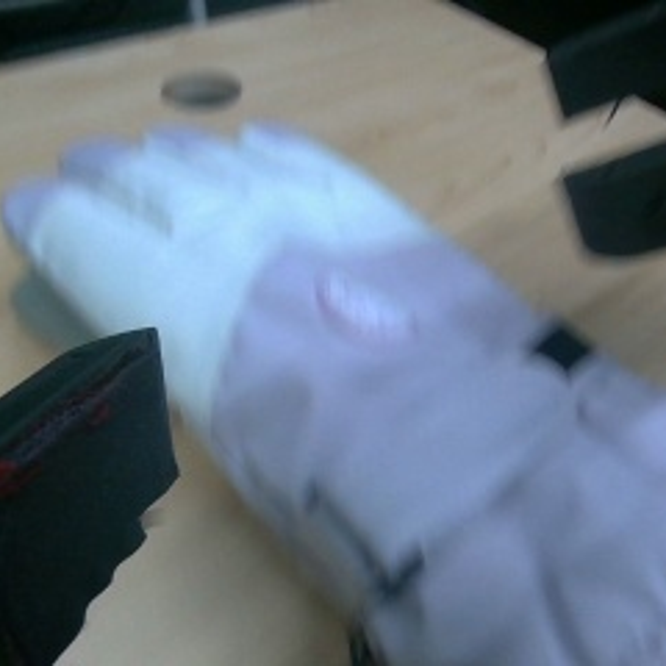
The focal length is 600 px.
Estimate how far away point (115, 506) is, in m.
0.07
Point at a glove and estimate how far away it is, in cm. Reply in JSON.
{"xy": [509, 498], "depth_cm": 14.4}
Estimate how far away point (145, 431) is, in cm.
7.8
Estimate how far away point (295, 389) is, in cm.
15.5
